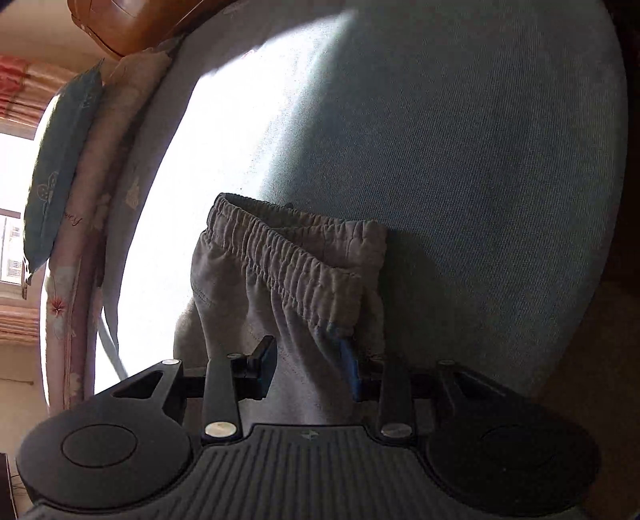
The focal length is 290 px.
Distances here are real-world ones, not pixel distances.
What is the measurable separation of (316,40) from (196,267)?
0.253 metres

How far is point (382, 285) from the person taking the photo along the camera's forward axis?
16.0 centimetres

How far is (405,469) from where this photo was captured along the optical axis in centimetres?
4.6

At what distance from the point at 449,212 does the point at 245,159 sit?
0.696 ft

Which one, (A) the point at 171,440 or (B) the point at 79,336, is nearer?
(A) the point at 171,440

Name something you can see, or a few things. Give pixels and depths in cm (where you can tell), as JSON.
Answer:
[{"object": "floral quilt", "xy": [100, 168], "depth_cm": 70.8}, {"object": "bedspread", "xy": [480, 159], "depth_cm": 13.5}, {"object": "elastic waistband", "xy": [279, 260], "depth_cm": 15.7}, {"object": "blue pillow", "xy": [60, 159]}, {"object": "wooden headboard", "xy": [132, 24]}]

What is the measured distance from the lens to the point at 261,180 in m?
0.257

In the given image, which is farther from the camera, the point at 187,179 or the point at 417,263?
the point at 187,179

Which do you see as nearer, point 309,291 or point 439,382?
point 439,382

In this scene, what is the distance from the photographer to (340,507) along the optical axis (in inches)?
1.52

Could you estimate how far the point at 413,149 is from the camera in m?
0.164

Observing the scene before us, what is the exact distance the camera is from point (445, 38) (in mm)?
150

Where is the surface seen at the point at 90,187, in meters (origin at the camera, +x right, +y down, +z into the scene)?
(-0.677, -0.269, 0.711)

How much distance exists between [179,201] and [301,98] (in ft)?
0.760

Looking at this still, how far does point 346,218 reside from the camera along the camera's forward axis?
7.47 inches

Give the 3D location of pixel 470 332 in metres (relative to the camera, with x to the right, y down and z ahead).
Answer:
(0.081, 0.029, 0.133)

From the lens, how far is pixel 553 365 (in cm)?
10.0

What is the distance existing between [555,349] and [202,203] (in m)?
0.351
